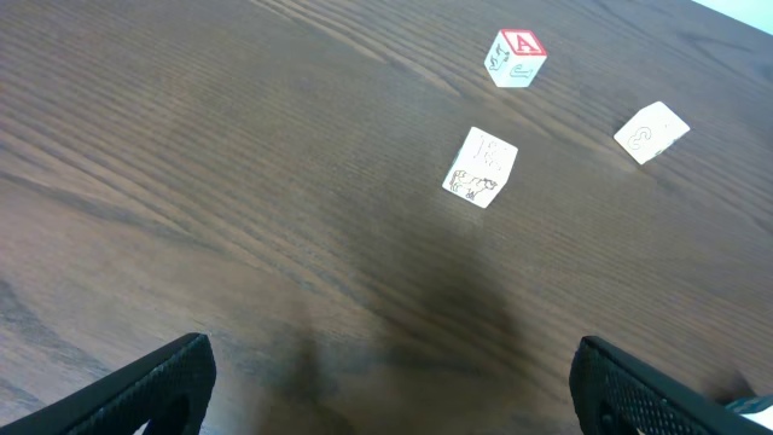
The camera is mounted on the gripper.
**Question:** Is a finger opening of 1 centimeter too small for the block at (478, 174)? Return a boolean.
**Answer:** true

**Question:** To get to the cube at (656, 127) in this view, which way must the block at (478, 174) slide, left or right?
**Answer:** right

